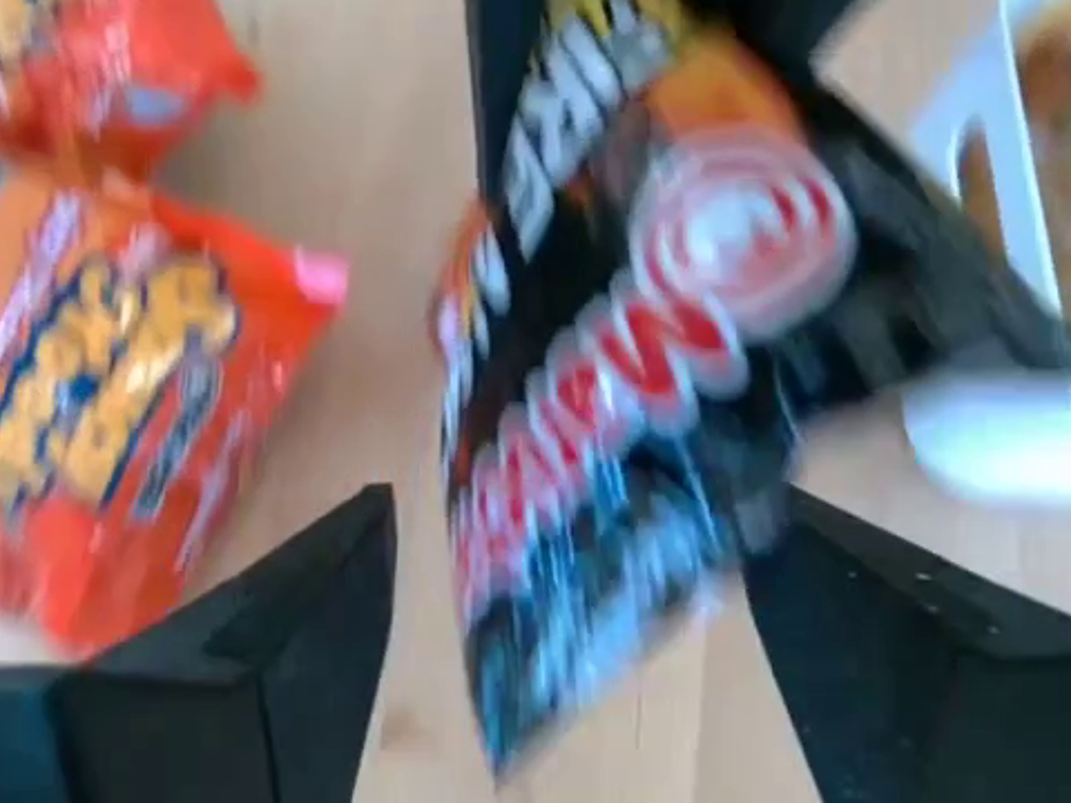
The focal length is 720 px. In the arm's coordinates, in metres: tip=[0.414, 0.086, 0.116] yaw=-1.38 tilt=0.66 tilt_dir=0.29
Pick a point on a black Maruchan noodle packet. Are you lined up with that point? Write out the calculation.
Black Maruchan noodle packet: pixel (717, 271)
Where the gripper would land, going straight down: (549, 571)
Error right in the picture: about 0.018 m
Error up in the picture: about 0.022 m
Picture right, in the arm's axes = (cos(yaw), sin(yaw)) = (cos(-1.38), sin(-1.38)) = (0.190, -0.982)
Picture up, in the arm's axes = (-sin(yaw), cos(yaw)) = (0.982, 0.190)
Move = error right * picture right + error up * picture up = 0.018 * (0.190, -0.982) + 0.022 * (0.982, 0.190) = (0.025, -0.013) m
Target = tip + move = (0.414, 0.086) + (0.025, -0.013) = (0.439, 0.073) m
Distance to move = sqrt(0.025^2 + (-0.013)^2) = 0.028 m
Lined up (within 0.02 m)? 0.028 >= 0.02, so no
